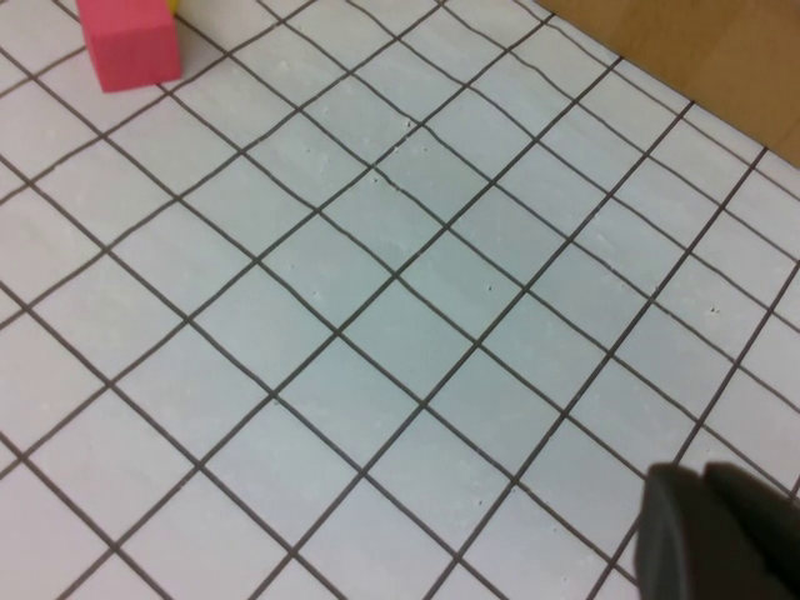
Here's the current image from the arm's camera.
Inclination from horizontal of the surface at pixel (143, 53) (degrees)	85°
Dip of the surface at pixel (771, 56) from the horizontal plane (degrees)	87°
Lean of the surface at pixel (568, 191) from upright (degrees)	90°
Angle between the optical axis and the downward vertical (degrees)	31°
